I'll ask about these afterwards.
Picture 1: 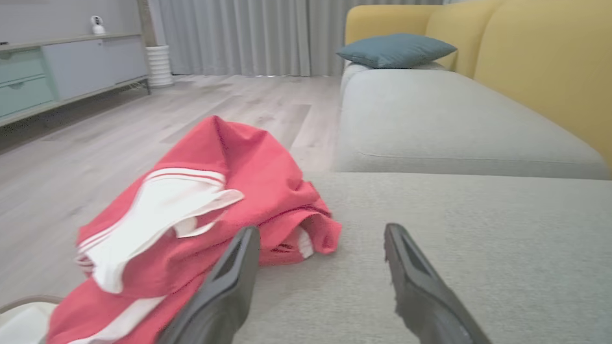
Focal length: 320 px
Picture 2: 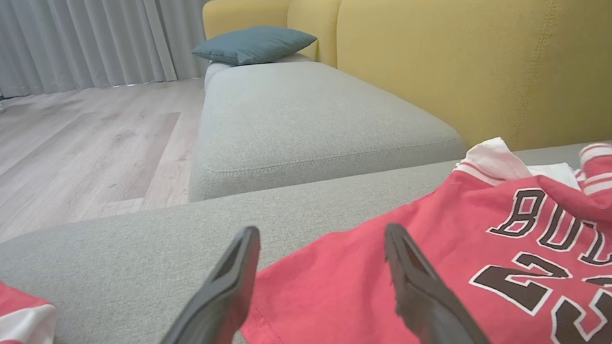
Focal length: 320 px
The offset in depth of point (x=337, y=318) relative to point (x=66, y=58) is -3.020 meters.
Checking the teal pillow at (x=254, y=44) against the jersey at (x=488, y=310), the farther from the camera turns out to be the teal pillow.
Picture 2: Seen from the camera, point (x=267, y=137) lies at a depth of 0.619 meters.
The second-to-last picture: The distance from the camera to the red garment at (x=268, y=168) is 0.321 meters.
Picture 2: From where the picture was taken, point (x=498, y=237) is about 0.260 meters away.
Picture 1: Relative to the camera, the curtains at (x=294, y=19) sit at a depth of 3.600 meters.
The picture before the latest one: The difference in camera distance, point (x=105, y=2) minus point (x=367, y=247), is 2.525 meters.
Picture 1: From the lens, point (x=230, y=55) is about 3.848 meters away.
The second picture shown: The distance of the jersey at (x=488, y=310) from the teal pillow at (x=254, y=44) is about 1.606 meters.
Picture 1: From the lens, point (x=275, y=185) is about 0.287 meters away.
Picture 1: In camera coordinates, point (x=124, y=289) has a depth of 0.216 meters.
